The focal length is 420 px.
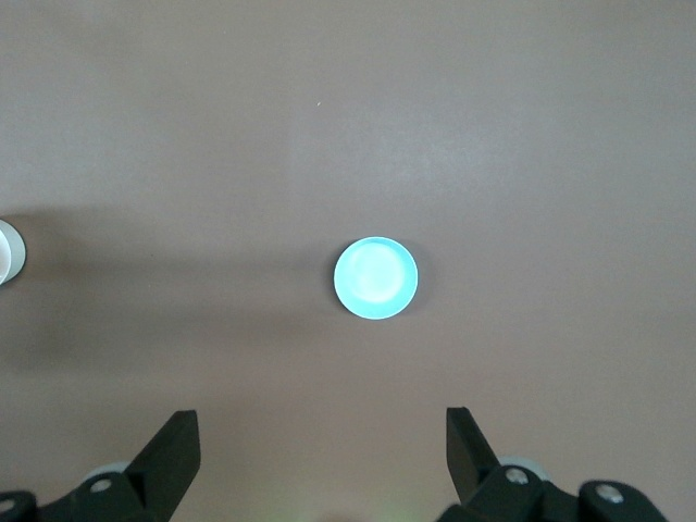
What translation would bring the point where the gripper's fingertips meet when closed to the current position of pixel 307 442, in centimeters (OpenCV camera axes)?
(-6.0, 23.1, 51.7)

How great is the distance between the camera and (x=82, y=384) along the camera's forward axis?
2.191 ft

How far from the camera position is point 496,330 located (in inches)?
25.58

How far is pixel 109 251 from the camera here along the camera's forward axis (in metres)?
0.64

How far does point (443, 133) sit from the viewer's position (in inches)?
23.84

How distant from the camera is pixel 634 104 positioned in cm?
59.8

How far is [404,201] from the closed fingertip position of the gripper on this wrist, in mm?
489

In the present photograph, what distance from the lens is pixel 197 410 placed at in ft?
2.21

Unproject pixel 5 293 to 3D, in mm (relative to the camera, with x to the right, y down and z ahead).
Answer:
(-534, 47, 645)

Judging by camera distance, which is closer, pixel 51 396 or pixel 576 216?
pixel 576 216

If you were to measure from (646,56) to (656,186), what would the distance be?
0.18 m

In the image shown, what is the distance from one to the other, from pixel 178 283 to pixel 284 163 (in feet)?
0.80

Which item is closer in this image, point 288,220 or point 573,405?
point 288,220

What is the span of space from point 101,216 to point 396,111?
46.4 centimetres

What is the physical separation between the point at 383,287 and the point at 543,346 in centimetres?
26.9

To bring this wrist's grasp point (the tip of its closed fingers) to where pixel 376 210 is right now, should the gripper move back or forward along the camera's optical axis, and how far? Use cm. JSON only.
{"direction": "forward", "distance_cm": 45.9}

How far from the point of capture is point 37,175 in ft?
2.03

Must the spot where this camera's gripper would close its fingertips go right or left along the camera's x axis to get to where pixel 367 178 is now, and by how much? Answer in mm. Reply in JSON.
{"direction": "right", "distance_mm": 35}

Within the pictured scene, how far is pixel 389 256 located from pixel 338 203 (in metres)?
0.11

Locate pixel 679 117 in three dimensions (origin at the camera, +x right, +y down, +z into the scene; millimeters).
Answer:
(473, -208, 600)

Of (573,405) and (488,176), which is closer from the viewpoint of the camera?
(488,176)

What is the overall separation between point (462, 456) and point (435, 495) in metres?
0.67

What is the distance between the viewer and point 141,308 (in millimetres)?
648

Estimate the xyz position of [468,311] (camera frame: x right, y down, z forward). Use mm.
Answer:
(180, 75, 646)

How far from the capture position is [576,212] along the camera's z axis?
622mm
